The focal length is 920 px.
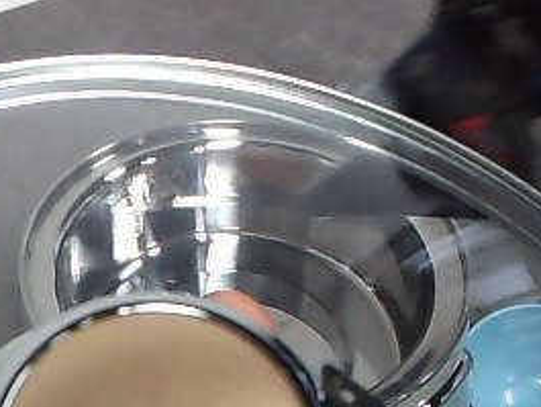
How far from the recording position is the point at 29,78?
195 millimetres

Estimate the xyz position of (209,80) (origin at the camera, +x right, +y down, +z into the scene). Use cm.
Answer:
(-1.4, -2.7, 20.7)

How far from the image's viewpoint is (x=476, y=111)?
0.38 metres

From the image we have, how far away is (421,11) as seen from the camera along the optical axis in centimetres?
89.9

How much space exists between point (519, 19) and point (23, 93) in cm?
22.9

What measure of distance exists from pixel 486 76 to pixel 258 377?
0.29 m

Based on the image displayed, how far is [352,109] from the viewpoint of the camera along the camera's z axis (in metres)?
0.21

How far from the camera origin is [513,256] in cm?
20.7

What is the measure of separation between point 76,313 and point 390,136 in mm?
122

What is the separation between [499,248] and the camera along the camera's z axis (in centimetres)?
20.6

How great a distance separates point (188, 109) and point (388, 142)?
46 mm

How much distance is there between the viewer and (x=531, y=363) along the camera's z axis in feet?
1.90

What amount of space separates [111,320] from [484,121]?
29.5cm

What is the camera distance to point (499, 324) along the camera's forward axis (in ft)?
1.90

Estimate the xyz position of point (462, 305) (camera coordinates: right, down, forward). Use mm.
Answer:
(94, 51, 473)

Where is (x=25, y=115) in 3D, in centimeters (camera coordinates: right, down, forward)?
(-5.3, -1.9, 19.7)

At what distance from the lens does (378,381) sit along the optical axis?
42.7cm
